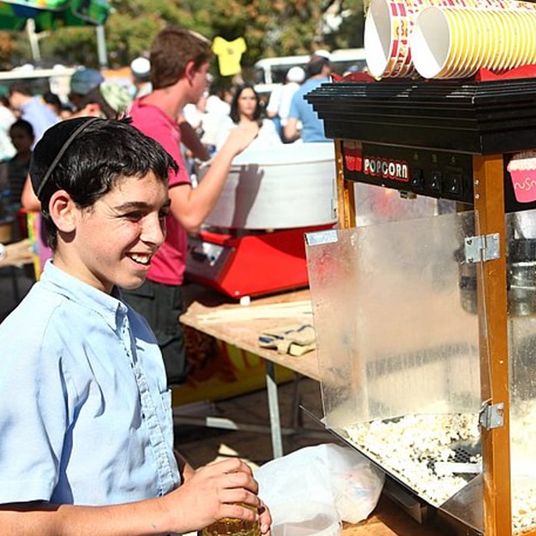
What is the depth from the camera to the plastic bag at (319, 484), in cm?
193.9
